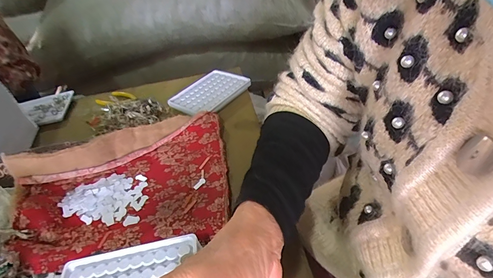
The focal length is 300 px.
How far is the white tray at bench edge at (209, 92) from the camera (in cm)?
56.6
